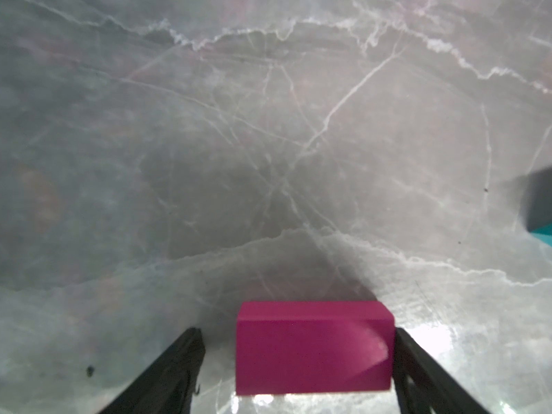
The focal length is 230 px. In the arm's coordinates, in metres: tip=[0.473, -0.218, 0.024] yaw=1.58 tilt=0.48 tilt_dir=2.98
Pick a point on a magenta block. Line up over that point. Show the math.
Magenta block: at (312, 347)
Where the gripper would land: (302, 338)
Gap right in the image ≈ 0.002 m
Gap up in the image ≈ 0.004 m
Image right, in the arm's axes = (cos(yaw), sin(yaw)) = (cos(1.58), sin(1.58)) = (-0.009, 1.000)
Image up, in the arm's axes = (-sin(yaw), cos(yaw)) = (-1.000, -0.009)
Move = gap right · image right + gap up · image up = 0.002 · (-0.009, 1.000) + 0.004 · (-1.000, -0.009) = (-0.004, 0.002) m
Target = tip + move = (0.473, -0.218) + (-0.004, 0.002) = (0.469, -0.216) m
Distance to move = √((-0.004)² + 0.002²) = 0.004 m
Lined up already (within 0.02 m)? 0.004 < 0.02, so yes
